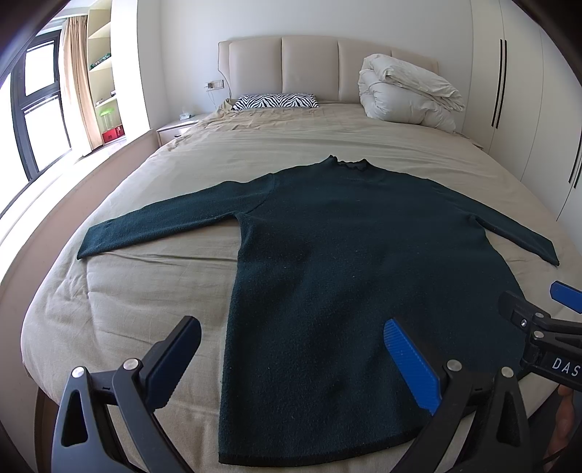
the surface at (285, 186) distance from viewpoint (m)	0.474
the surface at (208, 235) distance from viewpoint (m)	0.359
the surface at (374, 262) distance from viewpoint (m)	0.314
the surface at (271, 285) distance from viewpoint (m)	0.288
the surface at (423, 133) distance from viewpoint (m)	0.922
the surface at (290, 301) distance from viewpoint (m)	0.272
